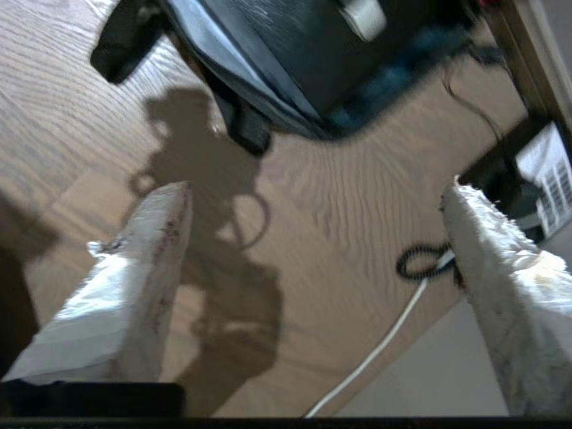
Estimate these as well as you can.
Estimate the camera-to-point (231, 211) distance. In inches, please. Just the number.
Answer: 21.4
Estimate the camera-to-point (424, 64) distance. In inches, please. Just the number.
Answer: 14.6
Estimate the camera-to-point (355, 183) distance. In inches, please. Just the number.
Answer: 23.3
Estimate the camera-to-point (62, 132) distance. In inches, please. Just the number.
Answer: 17.5
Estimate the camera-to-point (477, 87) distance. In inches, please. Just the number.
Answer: 23.3
